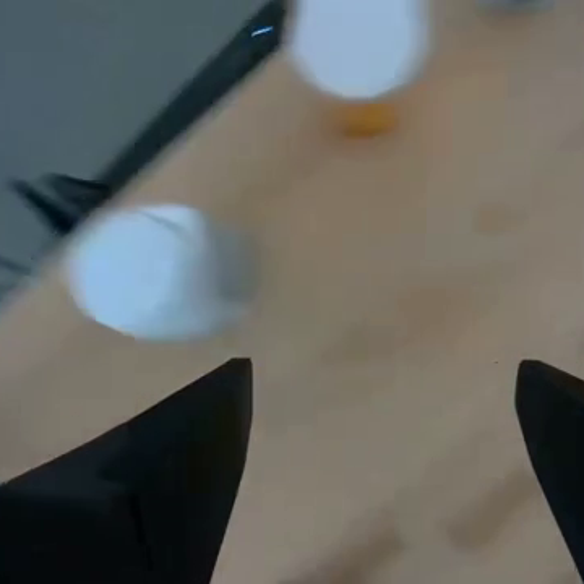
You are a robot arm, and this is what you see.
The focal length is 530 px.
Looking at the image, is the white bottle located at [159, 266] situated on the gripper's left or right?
left
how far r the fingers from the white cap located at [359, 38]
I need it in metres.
about 0.124m
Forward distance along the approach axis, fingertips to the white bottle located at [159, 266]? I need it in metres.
about 0.064m
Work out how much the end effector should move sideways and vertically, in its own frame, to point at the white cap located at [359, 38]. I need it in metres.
left: 0.006m; up: 0.077m
